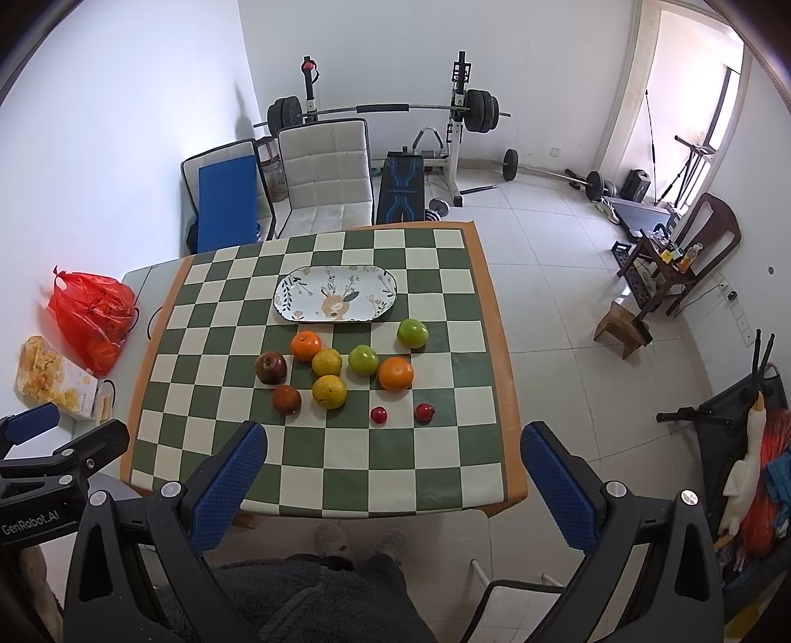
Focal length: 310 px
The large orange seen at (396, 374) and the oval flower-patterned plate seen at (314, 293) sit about 28.5 centimetres from each other.
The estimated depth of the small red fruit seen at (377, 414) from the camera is 52.1 centimetres.
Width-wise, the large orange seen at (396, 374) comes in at 6.3 centimetres.
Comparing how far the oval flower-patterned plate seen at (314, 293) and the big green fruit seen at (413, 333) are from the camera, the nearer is the big green fruit.
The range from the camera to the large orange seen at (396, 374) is 53.5 centimetres.
